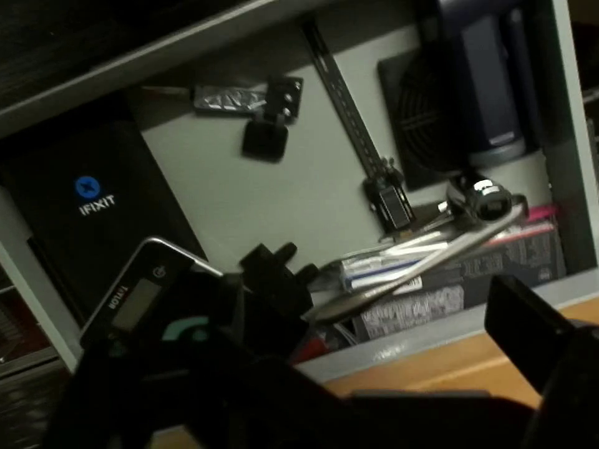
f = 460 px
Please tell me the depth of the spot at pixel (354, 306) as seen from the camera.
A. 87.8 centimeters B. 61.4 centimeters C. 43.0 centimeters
C.
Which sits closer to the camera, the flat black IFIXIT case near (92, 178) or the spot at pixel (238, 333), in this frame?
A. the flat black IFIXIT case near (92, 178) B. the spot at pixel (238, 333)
B.
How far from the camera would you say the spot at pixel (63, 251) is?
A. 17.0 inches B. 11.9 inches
A.
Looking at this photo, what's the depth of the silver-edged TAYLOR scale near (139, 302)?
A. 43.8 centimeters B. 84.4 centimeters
A.
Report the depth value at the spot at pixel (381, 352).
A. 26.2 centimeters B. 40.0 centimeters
B.
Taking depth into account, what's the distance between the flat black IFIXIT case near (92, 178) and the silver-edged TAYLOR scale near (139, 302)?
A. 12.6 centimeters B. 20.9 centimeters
A.
